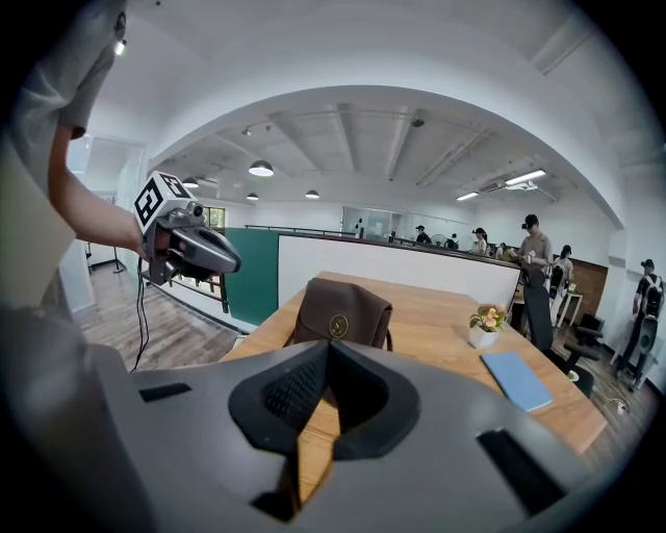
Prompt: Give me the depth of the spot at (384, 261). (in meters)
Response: 0.979 m

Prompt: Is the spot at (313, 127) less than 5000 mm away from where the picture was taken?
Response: yes

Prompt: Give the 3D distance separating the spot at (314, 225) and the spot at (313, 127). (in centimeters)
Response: 362.1 cm

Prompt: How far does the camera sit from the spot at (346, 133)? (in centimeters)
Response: 346.0 cm

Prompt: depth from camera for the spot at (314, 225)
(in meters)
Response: 6.343 m

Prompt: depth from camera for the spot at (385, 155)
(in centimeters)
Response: 443.4 cm

